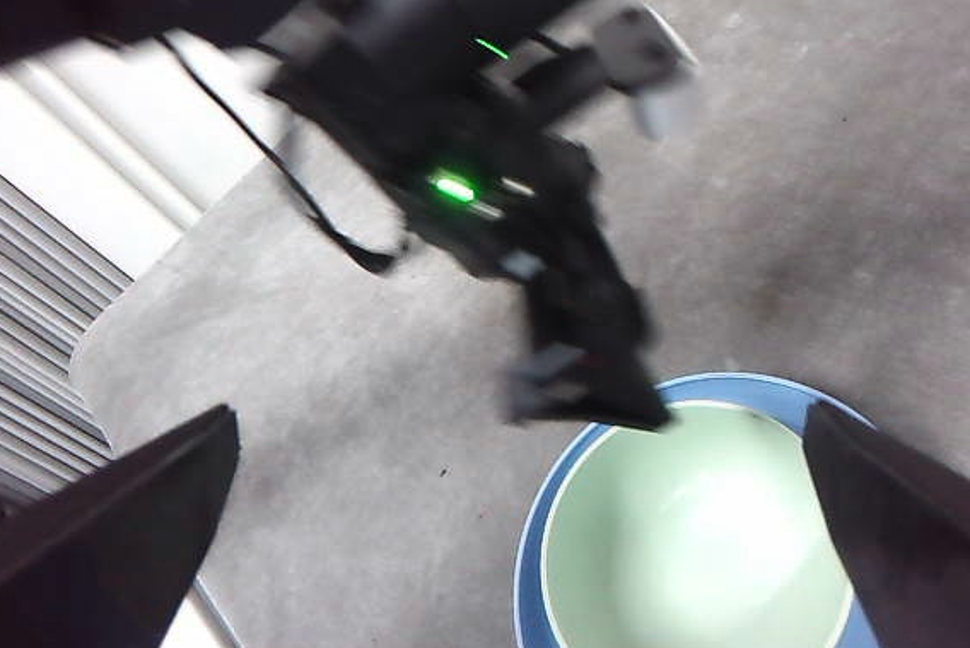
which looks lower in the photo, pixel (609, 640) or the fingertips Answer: pixel (609, 640)
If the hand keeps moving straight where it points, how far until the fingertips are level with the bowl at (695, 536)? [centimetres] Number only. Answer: 20.1
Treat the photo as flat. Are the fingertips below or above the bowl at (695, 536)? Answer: above
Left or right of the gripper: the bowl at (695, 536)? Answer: right
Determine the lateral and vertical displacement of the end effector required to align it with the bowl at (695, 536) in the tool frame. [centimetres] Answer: 8.7 to the right, then 20.4 down
